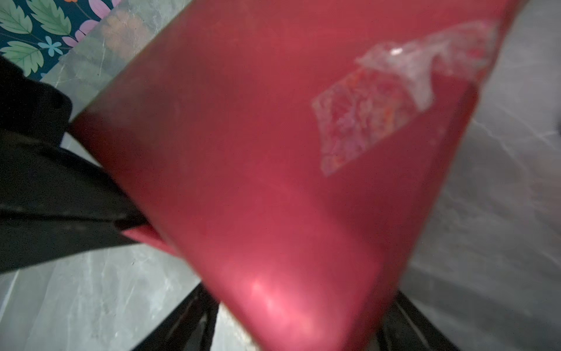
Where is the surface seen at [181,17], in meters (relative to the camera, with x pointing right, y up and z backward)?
(-0.052, 0.066, -0.091)

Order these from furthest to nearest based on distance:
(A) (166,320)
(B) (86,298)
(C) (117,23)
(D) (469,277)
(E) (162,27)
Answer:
(C) (117,23), (E) (162,27), (B) (86,298), (D) (469,277), (A) (166,320)

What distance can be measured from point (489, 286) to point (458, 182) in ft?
0.15

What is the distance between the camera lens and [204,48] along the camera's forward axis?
76 mm

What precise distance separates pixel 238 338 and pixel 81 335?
0.401 ft

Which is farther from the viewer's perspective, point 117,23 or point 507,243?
point 117,23

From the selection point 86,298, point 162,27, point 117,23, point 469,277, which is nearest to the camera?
point 469,277

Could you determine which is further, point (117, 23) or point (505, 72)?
point (117, 23)

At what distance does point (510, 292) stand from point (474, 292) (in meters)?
0.01

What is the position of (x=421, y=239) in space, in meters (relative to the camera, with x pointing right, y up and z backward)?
(0.064, -0.033, -0.099)

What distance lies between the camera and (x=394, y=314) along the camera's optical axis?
0.07 metres

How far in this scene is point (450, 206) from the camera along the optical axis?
0.328 feet

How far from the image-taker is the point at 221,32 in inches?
3.01

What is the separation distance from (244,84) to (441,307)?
0.390 feet

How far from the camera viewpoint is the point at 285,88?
0.06 metres

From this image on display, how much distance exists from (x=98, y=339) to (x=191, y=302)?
0.12 metres

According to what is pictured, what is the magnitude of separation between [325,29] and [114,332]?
203 millimetres

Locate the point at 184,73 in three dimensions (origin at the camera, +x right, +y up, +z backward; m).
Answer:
(-0.041, 0.034, -0.074)

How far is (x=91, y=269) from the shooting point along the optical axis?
15.6 centimetres

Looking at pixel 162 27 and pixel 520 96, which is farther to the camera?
pixel 162 27

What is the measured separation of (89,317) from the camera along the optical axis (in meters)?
0.14

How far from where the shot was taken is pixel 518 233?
8.8 centimetres

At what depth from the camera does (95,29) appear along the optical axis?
0.38m
